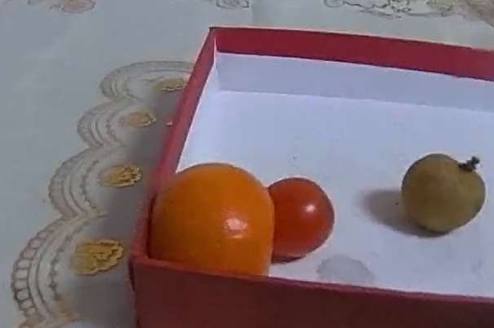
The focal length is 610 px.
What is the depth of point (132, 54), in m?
0.358
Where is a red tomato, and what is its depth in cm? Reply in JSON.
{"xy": [305, 213], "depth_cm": 19.0}
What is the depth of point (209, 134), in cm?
26.4
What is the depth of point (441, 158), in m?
0.204
